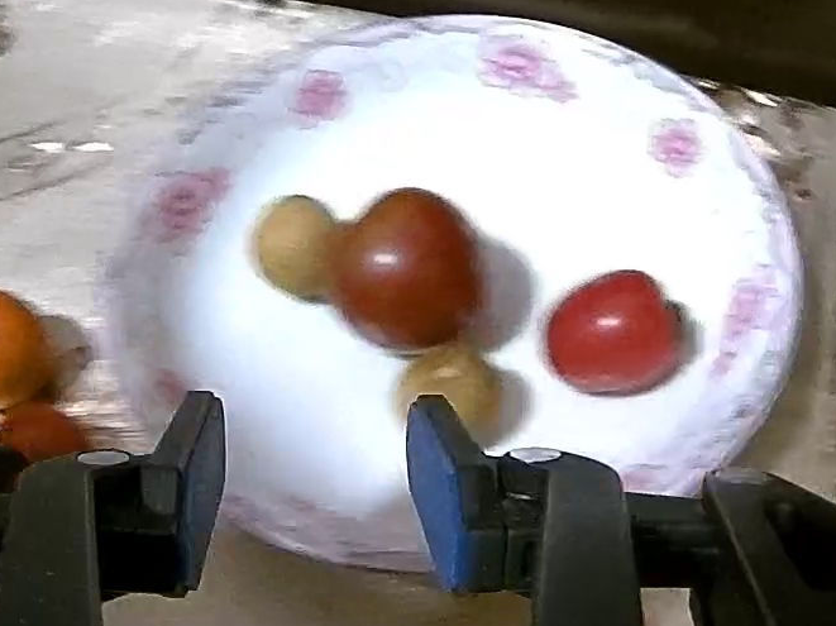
Is the red tomato at column 615, row 334's width bigger than 8 cm?
No

ok so the red tomato at column 615, row 334 and the white flowered plate, which one is further away from the camera in this shot
The white flowered plate

